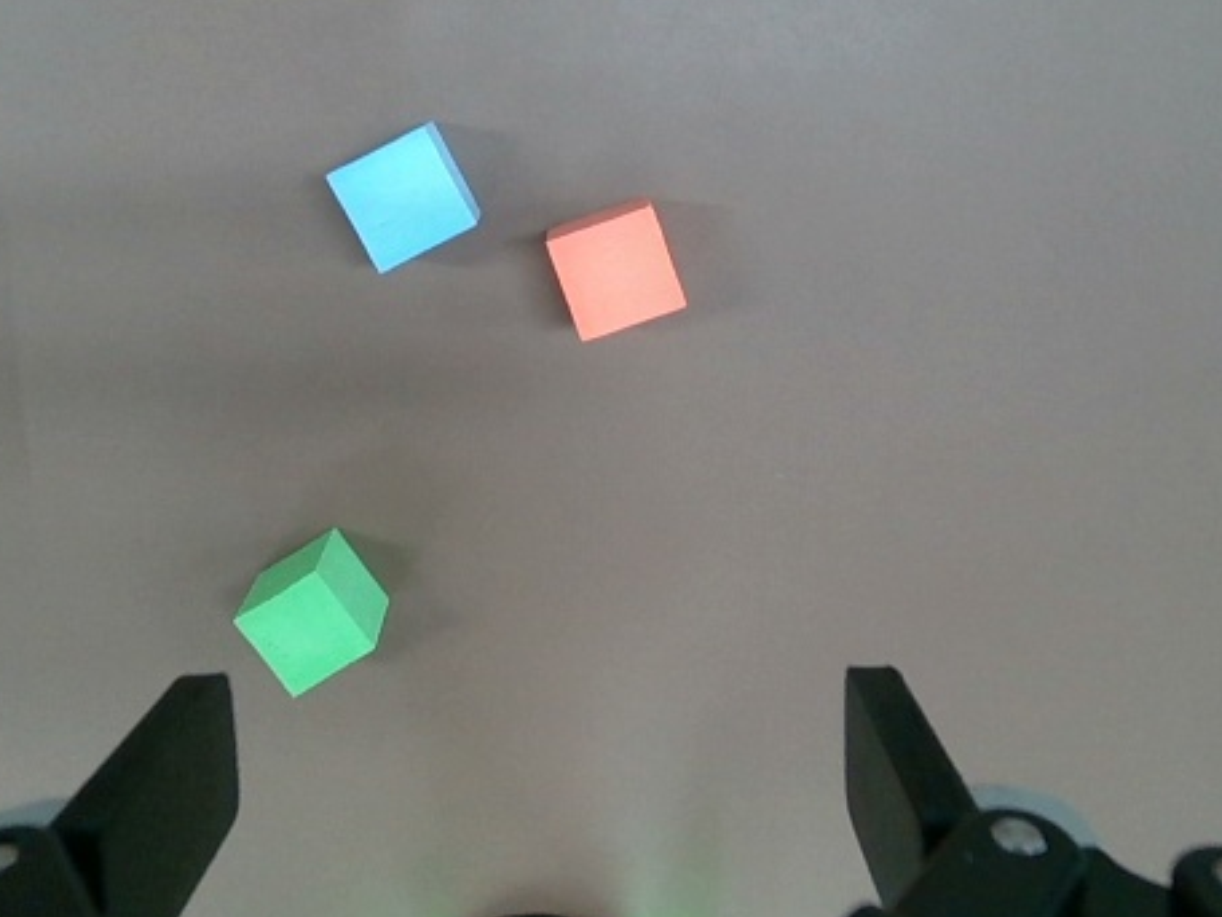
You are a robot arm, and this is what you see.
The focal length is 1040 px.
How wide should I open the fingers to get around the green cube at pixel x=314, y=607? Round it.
About 3 inches.
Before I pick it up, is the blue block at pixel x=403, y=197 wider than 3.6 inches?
No.
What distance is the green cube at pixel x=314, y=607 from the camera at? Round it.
About 24 inches.
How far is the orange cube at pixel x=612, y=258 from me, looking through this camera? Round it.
About 22 inches.
